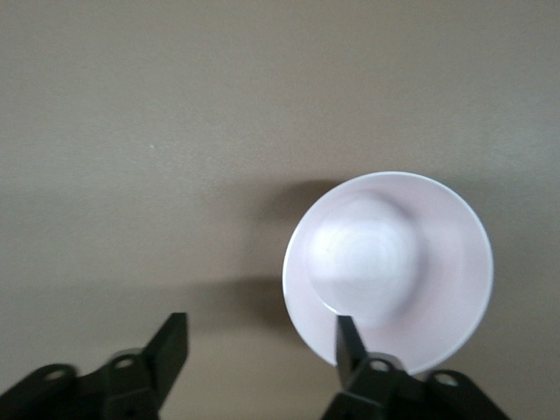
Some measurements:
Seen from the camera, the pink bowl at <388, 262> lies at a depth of 237 mm.
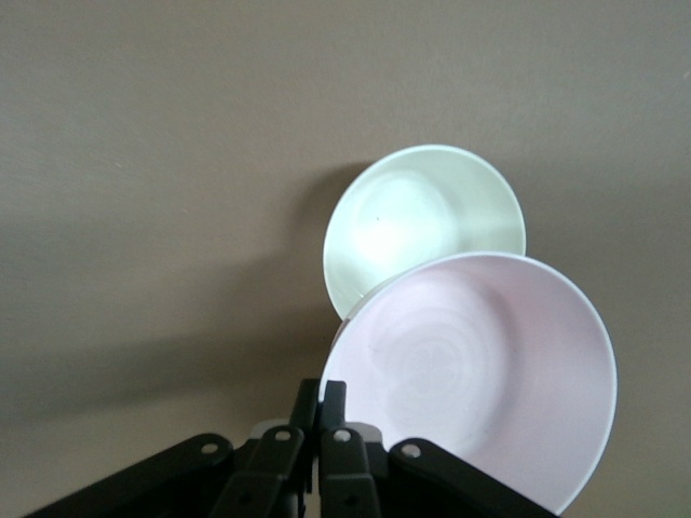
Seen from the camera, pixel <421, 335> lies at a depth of 189 mm.
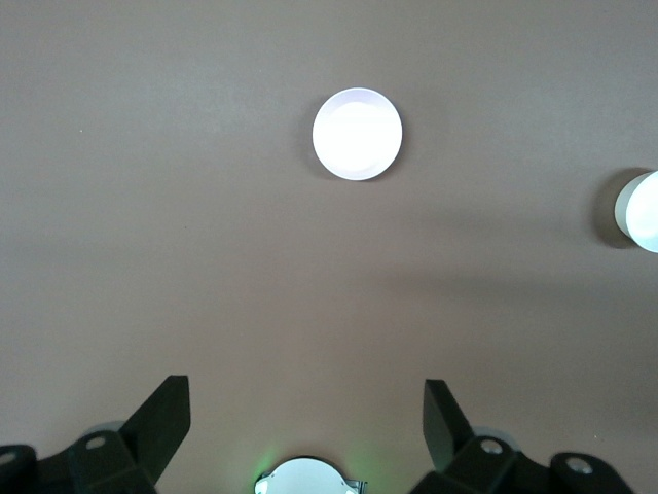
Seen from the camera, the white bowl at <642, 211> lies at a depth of 543 mm.
